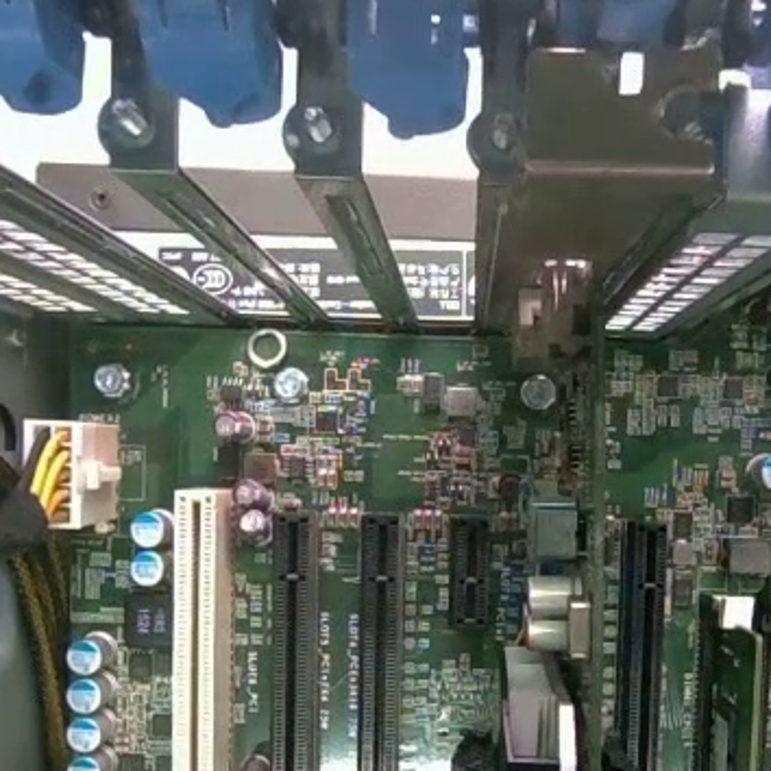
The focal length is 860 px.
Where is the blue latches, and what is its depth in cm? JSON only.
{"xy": [404, 35], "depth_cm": 8.2}
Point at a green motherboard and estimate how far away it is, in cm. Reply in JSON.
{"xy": [717, 408], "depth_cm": 20.6}
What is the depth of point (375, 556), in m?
0.203
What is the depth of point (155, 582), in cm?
19.8
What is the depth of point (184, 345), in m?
0.201
